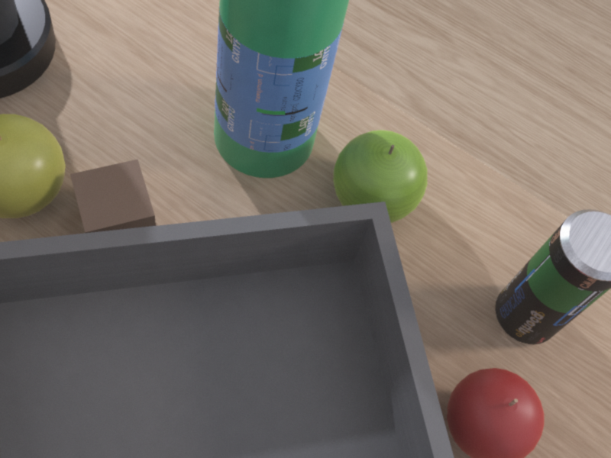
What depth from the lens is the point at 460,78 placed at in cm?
187.8

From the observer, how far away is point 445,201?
2.183 feet

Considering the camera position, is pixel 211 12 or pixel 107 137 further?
pixel 211 12

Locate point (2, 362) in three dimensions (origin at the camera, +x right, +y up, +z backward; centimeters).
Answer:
(-21.7, -9.6, -54.9)

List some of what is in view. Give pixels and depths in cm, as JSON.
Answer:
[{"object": "cube", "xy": [113, 198], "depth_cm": 56.8}, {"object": "can", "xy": [558, 279], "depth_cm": 52.0}]

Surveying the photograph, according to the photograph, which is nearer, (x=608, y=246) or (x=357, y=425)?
(x=608, y=246)

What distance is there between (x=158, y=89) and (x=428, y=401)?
364 mm

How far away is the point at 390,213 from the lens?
0.603 metres

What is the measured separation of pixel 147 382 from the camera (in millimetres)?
556

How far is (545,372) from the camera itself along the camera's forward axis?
23.75 inches

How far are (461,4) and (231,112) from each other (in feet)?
5.122

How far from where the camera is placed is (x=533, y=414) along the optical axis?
524mm

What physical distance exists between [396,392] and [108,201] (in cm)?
25.2

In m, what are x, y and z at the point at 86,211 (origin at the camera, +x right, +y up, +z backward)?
(-0.160, 0.013, -0.560)

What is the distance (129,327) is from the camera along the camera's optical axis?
57.3cm

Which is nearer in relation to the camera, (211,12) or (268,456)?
(268,456)

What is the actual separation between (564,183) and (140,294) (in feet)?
4.582

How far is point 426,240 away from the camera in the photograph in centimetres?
64.5
